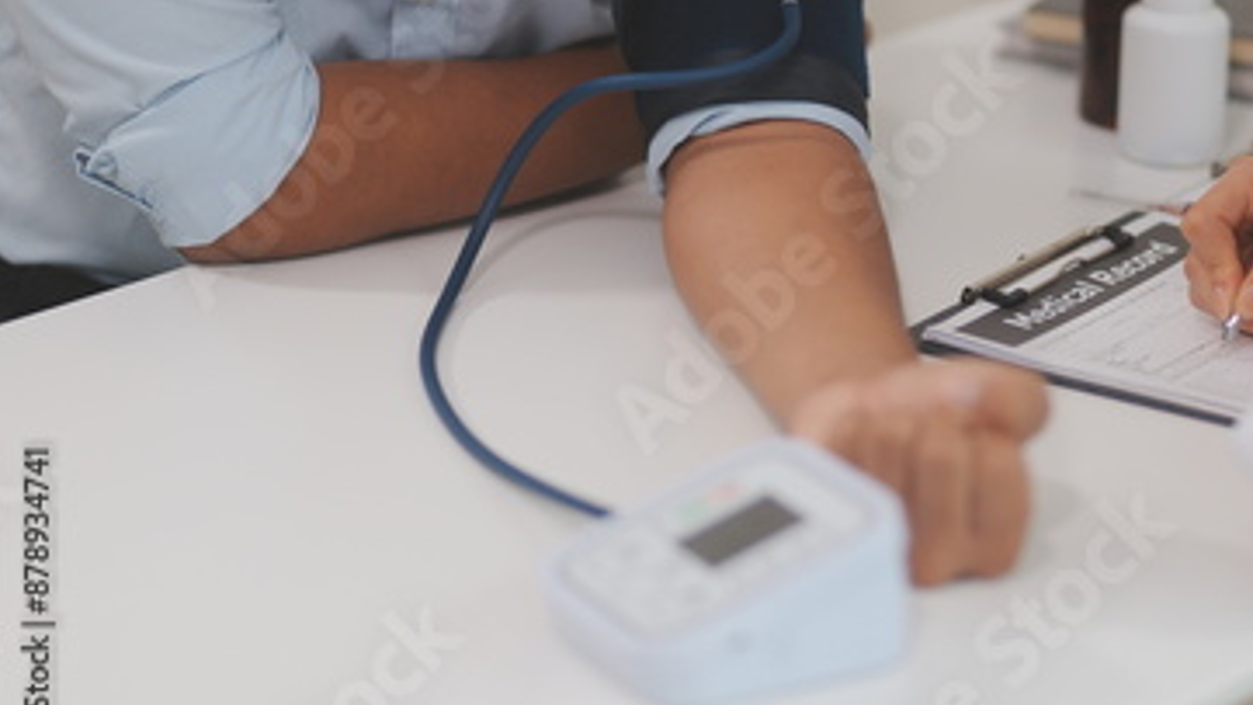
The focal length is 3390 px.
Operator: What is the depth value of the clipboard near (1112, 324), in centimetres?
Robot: 149.6 centimetres.
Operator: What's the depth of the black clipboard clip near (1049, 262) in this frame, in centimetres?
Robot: 156.6 centimetres.
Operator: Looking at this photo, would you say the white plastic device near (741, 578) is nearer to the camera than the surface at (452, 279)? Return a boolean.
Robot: True
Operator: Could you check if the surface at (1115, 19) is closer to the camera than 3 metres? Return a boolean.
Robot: True
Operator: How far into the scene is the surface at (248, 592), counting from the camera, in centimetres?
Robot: 130.4 centimetres.
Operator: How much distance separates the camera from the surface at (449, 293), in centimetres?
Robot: 152.4 centimetres.
